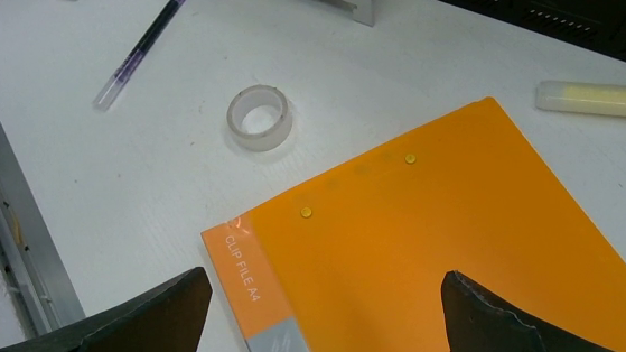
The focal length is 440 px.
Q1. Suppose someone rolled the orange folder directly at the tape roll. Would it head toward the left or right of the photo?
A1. Left

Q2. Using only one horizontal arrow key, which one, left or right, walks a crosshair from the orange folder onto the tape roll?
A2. Left

